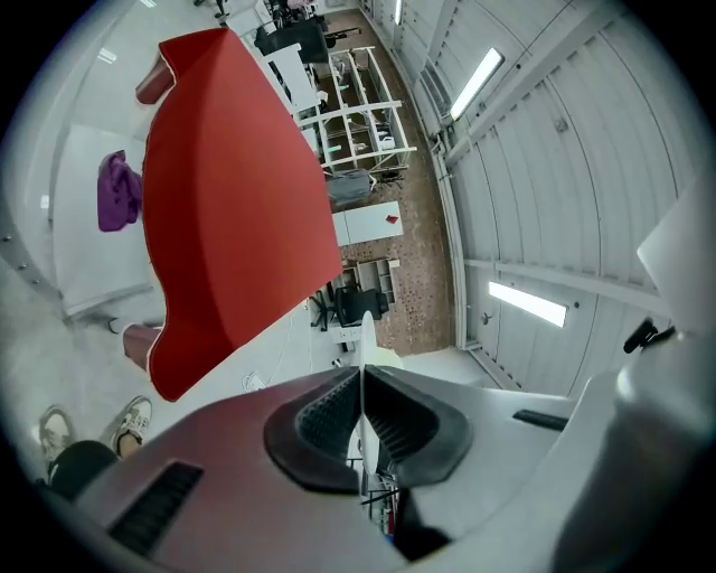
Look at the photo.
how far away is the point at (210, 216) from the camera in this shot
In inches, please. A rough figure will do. Maybe 6 in.
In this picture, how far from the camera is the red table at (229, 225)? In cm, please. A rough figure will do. About 17 cm from the camera.
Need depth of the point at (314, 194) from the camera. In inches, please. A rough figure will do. Approximately 23 in.
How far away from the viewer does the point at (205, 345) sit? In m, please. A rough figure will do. Approximately 0.14 m.
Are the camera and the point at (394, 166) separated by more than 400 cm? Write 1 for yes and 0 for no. 0
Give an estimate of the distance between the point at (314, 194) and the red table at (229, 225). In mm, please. Straight line: 495 mm.
